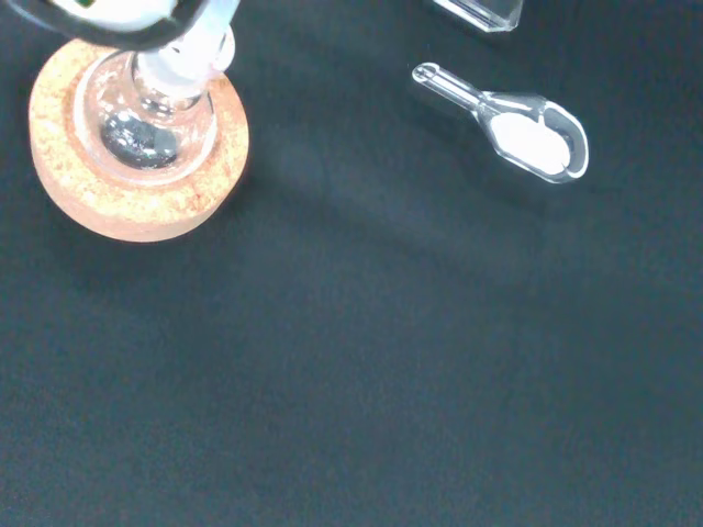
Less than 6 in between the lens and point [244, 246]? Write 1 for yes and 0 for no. 0
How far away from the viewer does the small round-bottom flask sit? It's roughly 9.5 in from the lens.
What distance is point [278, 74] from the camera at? About 12.4 in.
